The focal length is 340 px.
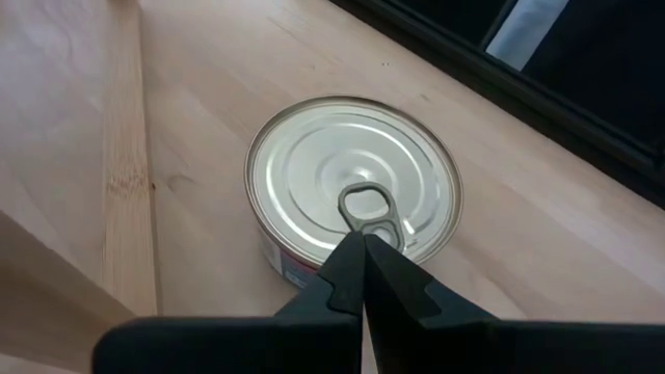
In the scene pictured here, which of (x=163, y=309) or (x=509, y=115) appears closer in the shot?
(x=163, y=309)

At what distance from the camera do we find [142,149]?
0.550 ft

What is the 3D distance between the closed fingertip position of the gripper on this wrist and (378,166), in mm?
41

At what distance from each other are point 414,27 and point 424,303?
0.815ft

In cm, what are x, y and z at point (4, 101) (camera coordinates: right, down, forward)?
(-17.0, -4.5, 17.3)

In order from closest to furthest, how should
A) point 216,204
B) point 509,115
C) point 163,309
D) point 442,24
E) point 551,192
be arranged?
point 163,309 → point 216,204 → point 551,192 → point 509,115 → point 442,24

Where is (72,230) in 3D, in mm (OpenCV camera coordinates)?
(-112, 18, 142)

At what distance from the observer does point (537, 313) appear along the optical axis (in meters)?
0.153

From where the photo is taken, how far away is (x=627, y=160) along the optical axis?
0.691ft

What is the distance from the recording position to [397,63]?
0.798 feet

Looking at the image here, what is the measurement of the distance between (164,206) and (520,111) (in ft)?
0.754

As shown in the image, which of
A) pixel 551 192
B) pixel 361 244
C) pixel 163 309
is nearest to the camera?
pixel 361 244

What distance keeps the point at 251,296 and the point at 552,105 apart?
0.227m

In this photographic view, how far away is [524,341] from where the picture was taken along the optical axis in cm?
3.5

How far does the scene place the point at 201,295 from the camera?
135 mm

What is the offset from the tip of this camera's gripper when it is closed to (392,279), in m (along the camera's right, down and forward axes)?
(0.002, 0.002, -0.034)

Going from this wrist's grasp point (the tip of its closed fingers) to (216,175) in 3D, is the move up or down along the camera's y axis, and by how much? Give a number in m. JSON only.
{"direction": "up", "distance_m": 0.025}

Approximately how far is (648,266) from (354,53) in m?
0.215

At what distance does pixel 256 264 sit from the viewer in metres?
0.146

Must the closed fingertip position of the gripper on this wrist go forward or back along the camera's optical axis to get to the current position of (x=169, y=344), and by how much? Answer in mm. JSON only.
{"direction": "back", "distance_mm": 74}

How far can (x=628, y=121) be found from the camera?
0.225 m

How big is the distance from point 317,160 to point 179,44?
0.488ft

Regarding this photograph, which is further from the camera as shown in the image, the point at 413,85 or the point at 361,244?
the point at 413,85

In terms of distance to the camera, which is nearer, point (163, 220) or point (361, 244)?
point (361, 244)

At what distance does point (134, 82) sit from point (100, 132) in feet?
0.125

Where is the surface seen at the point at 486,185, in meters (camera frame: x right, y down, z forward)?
(0.087, -0.002, 0.192)

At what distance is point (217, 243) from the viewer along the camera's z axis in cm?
14.8
